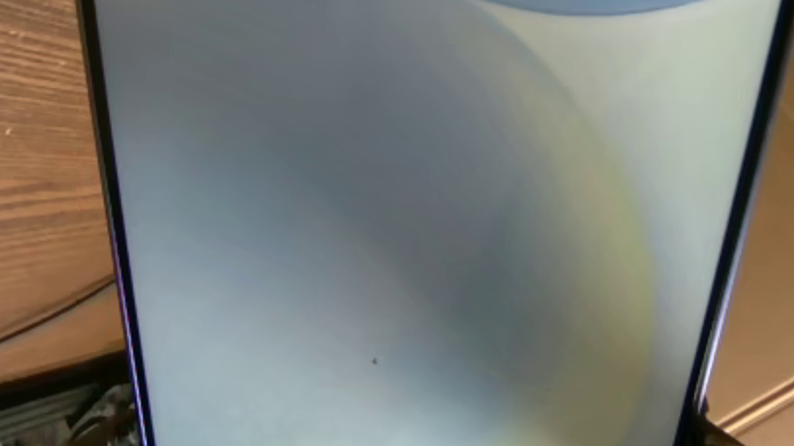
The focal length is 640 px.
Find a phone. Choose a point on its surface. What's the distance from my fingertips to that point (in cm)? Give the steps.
Where the fingertips would meet: at (416, 444), depth ≈ 9.5 cm
Phone: at (435, 63), depth ≈ 6.9 cm
Ahead = object depth − fingertip depth = 6.9 − 9.5 = -2.6 cm
Right of the fingertips ≈ 0.2 cm
Down from the fingertips ≈ -5.1 cm
Total distance = √(ahead² + right² + down²) = √((-2.6)² + 0.2² + (-5.1)²) = 5.7 cm
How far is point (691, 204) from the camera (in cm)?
7.4
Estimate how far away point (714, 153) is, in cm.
7.2
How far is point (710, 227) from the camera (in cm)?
7.5
